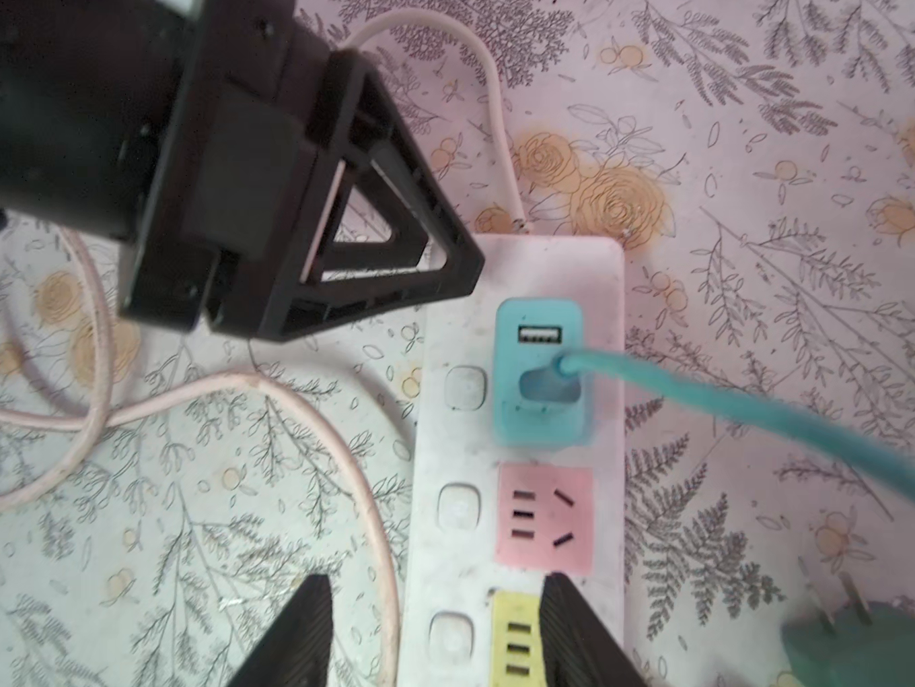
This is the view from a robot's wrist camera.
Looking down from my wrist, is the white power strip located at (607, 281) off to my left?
No.
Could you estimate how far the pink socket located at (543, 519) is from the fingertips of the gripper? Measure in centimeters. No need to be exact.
8 centimeters.
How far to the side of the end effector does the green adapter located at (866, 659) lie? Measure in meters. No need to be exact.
Right by 0.15 meters.
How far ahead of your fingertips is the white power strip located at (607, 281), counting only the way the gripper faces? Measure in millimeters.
106 millimeters.
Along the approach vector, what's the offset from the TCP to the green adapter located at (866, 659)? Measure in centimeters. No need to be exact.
3 centimeters.
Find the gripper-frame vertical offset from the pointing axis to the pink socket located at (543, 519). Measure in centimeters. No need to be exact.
Down by 4 centimeters.
